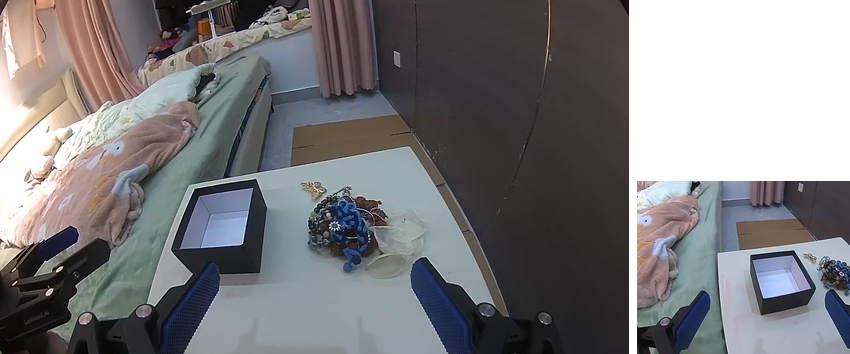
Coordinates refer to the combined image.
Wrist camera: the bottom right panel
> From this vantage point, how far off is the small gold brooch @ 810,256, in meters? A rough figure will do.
0.38
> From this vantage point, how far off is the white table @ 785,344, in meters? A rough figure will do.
0.23
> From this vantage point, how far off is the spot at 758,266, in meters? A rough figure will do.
0.33
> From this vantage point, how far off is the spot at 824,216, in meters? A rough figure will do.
0.99
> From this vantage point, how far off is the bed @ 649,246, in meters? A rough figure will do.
0.33
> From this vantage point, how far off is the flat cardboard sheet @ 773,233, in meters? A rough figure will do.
1.29
